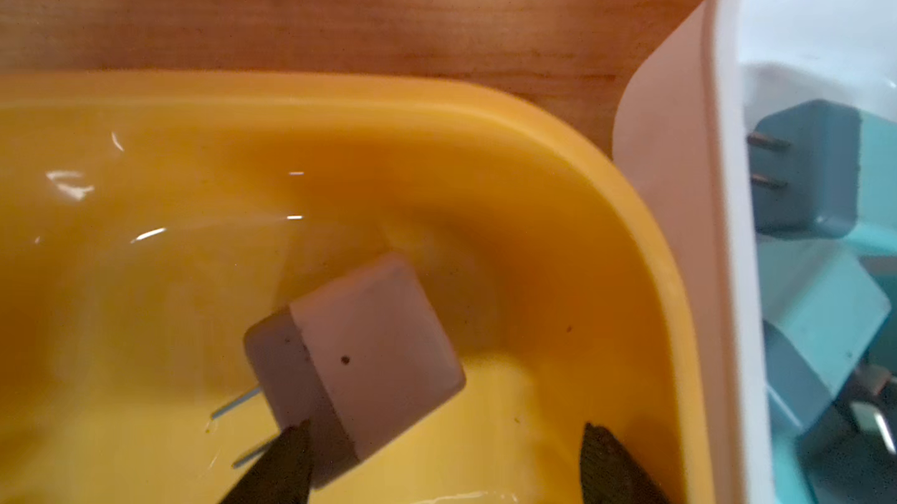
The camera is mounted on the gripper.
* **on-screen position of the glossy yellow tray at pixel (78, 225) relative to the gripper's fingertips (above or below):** above
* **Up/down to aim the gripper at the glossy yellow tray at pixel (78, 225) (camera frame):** up
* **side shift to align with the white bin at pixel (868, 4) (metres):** right: 0.14
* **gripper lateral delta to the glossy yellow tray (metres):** left: 0.09
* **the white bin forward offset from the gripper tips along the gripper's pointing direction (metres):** 0.08
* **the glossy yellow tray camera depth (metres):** 0.11
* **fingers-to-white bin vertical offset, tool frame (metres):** up: 0.08
